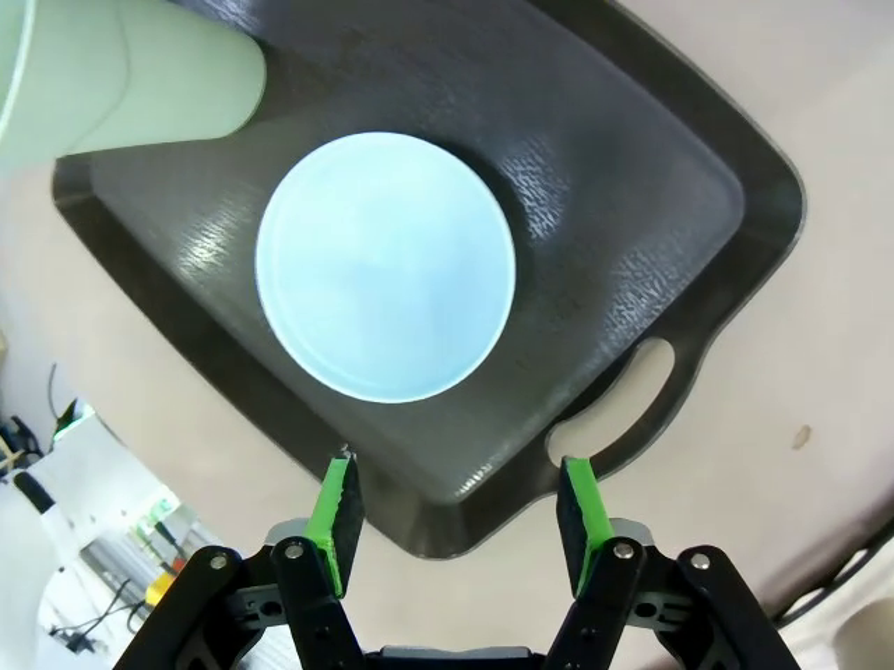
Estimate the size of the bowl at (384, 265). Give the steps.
Actual size ≈ 11.4 cm
Edge pixels: (384, 133), (384, 402)
Size in pixels = 402 − 133 = 269 px
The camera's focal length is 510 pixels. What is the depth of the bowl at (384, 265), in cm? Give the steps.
Distance = focal length × actual size ÷ size in pixels = 510 × 11.4 ÷ 269 = 21.6 cm
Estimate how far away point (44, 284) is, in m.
0.343
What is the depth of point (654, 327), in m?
0.236
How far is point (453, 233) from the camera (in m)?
0.201
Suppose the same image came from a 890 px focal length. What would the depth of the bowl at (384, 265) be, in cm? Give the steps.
Distance = focal length × actual size ÷ size in pixels = 890 × 11.4 ÷ 269 = 37.7 cm
